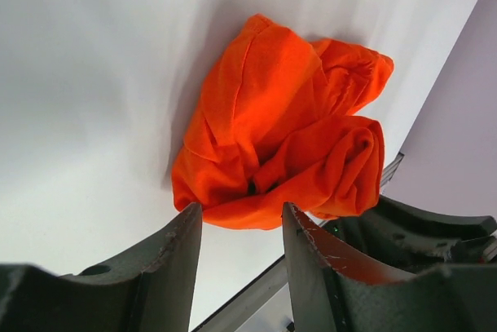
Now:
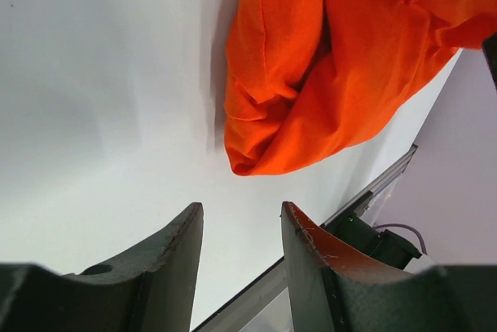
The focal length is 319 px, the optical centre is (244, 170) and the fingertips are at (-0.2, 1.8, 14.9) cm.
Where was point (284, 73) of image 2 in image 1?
[249, 126]
